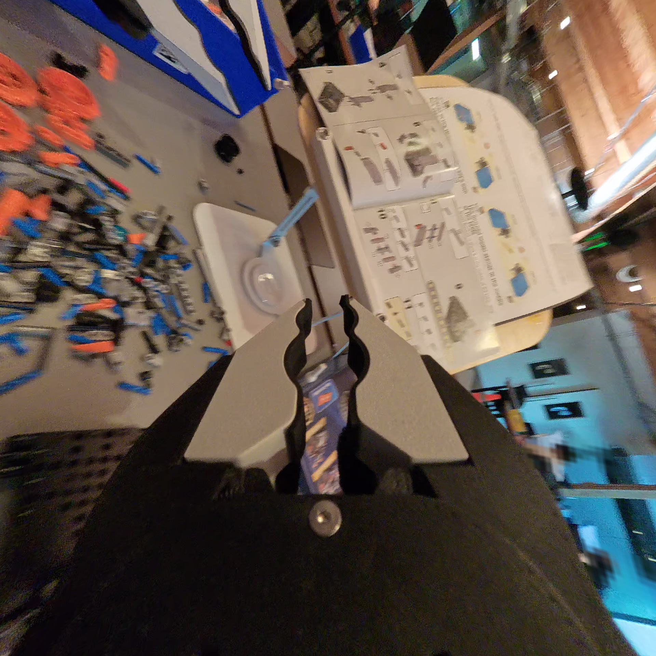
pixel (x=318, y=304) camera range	0.512 m
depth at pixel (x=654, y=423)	4.717 m
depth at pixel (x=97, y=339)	0.220 m
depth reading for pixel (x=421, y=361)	0.091 m
